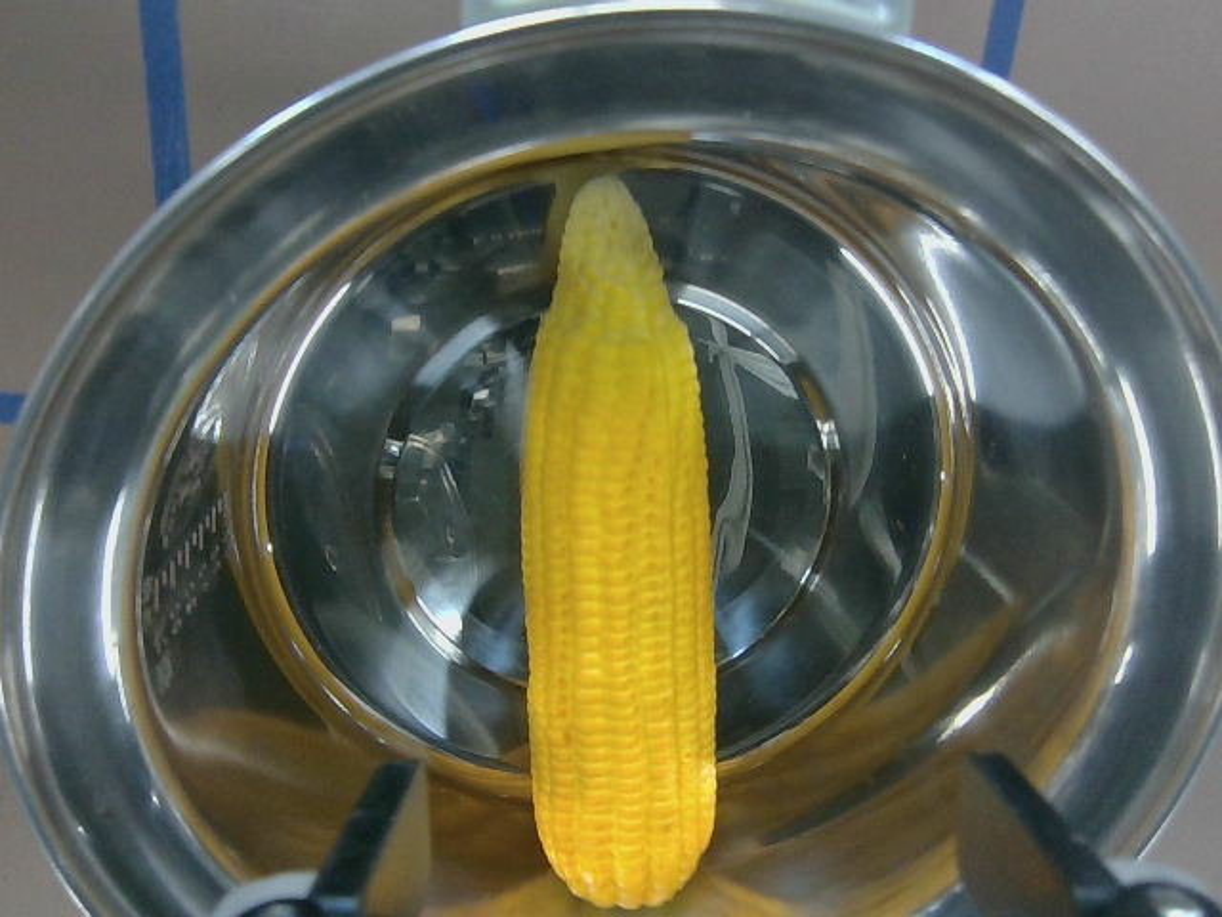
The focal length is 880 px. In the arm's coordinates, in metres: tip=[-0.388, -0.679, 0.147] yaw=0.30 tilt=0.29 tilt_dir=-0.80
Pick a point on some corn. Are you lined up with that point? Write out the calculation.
Corn: at (617, 554)
Spot straight below the gripper: (638, 627)
Offset right in the picture ≈ -0.005 m
Offset up in the picture ≈ 0.018 m
Picture right, in the arm's axes = (cos(yaw), sin(yaw)) = (cos(0.30), sin(0.30)) = (0.955, 0.296)
Picture up, in the arm's axes = (-sin(yaw), cos(yaw)) = (-0.296, 0.955)
Move = offset right × picture right + offset up × picture up = -0.005 × (0.955, 0.296) + 0.018 × (-0.296, 0.955) = (-0.010, 0.016) m
Target = tip + move = (-0.388, -0.679) + (-0.010, 0.016) = (-0.398, -0.663) m
Length of the move = √((-0.010)² + 0.016²) = 0.019 m
Lined up (within 0.02 m)? 0.019 < 0.02, so yes
